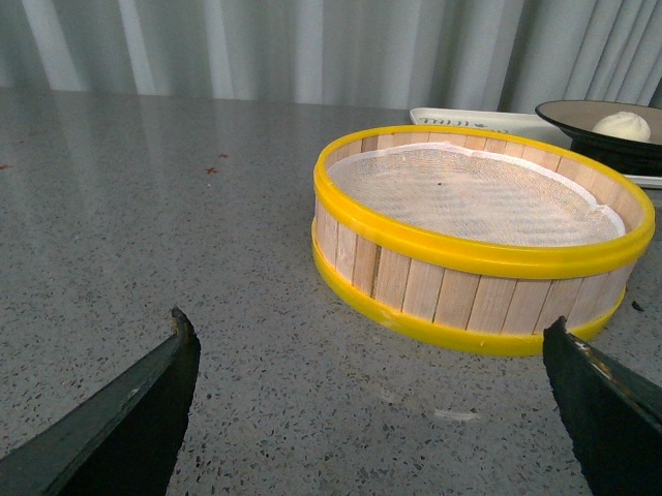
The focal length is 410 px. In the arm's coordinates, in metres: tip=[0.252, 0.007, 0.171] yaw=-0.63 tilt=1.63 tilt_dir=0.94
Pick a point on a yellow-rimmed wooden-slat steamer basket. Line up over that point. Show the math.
Yellow-rimmed wooden-slat steamer basket: pixel (465, 295)
Where the gripper would land: below the image
Gap right in the image: about 0.060 m
Gap up in the image: about 0.094 m
Image right, in the arm's axes = (cos(yaw), sin(yaw)) = (cos(-0.63), sin(-0.63)) = (0.808, -0.589)
Image up, in the arm's axes = (-sin(yaw), cos(yaw)) = (0.589, 0.808)
Move = gap right * image right + gap up * image up = 0.060 * (0.808, -0.589) + 0.094 * (0.589, 0.808) = (0.104, 0.041) m
Target = tip + move = (0.252, 0.007) + (0.104, 0.041) = (0.356, 0.048) m
Distance to move = sqrt(0.104^2 + 0.041^2) = 0.112 m
Lined up to begin with (within 0.02 m)? 0.112 >= 0.02, so no
